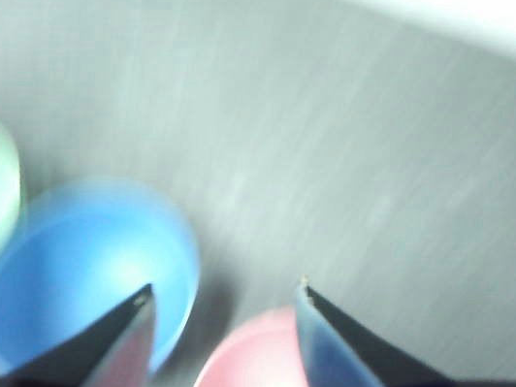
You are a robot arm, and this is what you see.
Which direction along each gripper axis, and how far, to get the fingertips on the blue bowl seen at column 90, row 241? You'd move 110 mm left, 80 mm down and 208 mm forward.
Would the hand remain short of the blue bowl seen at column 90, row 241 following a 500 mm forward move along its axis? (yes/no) no
